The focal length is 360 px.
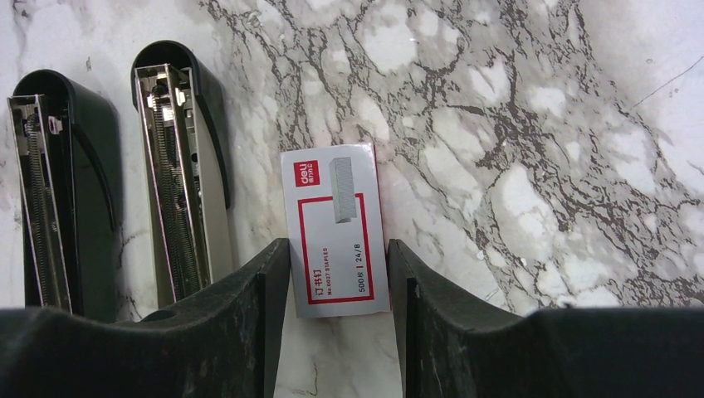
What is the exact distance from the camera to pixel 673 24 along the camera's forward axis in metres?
0.142

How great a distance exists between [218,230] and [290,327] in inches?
2.08

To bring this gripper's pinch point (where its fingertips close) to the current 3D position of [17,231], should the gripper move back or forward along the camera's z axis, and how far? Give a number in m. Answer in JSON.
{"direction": "forward", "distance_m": 0.022}

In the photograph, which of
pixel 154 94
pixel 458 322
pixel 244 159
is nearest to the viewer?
pixel 458 322

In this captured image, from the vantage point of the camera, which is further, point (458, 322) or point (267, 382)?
point (267, 382)

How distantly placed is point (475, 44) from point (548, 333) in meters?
0.143

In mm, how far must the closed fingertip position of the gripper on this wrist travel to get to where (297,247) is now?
18

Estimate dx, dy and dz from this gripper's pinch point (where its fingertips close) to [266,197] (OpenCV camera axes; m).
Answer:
(-0.033, -0.020, 0.009)

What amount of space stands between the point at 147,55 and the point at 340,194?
0.299 feet

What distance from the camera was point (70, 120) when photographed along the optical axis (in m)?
0.140

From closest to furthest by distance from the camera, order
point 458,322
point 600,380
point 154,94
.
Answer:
1. point 600,380
2. point 458,322
3. point 154,94

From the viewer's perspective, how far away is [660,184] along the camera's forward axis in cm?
14.3

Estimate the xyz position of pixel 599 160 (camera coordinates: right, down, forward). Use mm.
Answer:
(100, -17, 145)

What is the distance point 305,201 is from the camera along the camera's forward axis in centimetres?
14.9

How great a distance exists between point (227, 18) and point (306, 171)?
0.079 m

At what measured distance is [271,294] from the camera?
109 millimetres

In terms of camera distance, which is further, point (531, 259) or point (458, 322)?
point (531, 259)

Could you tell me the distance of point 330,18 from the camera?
0.155 metres

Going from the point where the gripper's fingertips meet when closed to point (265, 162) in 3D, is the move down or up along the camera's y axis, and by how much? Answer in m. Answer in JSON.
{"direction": "up", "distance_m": 0.036}

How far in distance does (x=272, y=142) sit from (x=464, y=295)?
4.19 inches

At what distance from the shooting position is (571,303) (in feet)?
0.479

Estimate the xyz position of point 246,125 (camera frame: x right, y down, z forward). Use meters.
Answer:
(-0.048, -0.033, 0.159)

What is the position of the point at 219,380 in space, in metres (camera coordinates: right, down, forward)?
(-0.026, 0.035, 0.069)

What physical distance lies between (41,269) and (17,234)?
5.1 centimetres

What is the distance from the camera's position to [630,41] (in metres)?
0.143

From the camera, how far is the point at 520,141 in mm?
148

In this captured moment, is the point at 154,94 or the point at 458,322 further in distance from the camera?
the point at 154,94
